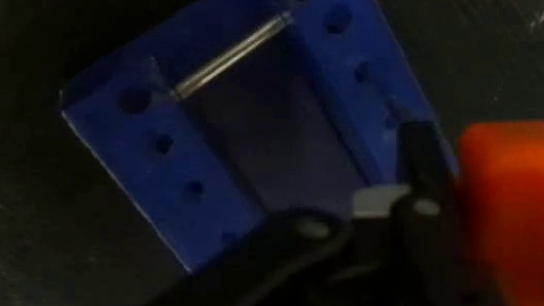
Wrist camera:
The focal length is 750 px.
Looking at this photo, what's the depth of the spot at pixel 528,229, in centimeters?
13.3 centimeters
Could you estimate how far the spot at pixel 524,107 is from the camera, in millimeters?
303 millimeters
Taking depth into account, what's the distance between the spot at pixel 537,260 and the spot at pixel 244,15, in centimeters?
13.1 centimeters
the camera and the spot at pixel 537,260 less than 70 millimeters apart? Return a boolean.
false
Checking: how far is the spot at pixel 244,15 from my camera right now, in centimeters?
23.5 centimeters
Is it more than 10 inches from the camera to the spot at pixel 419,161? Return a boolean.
false
